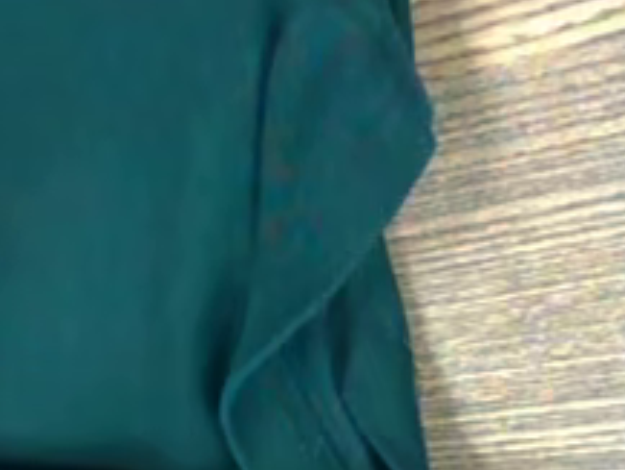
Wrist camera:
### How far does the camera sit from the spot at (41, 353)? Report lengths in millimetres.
~218 mm

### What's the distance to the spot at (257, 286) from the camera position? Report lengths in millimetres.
~201 mm

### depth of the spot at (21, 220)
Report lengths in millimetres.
~214 mm

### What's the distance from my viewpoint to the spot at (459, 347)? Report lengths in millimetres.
~203 mm

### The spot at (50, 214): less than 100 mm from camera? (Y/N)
N

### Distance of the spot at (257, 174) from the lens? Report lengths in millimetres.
~201 mm

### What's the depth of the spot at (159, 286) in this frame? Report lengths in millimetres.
~209 mm

